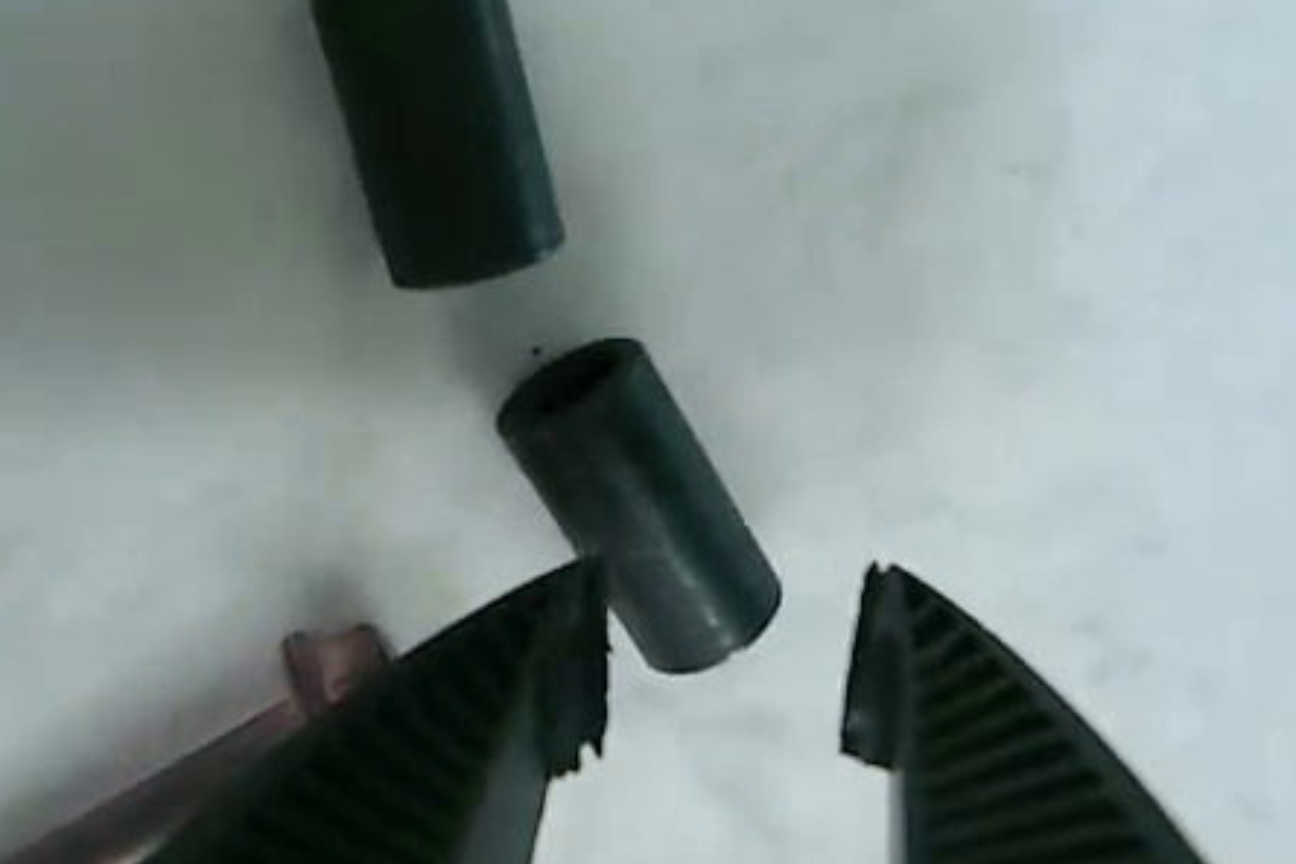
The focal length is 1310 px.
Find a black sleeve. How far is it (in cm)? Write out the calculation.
Pixel: (634, 500)
Opposite edges: (554, 362), (730, 654)
Size in pixels = √((730 - 554)² + (654 - 362)²) = 341 px
Actual size ≈ 3.9 cm
Distance = focal length × actual size / size in pixels = 1310 × 3.9 / 341 = 15.0 cm
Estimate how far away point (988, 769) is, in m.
0.100
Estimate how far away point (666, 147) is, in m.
0.146
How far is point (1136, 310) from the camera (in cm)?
18.2
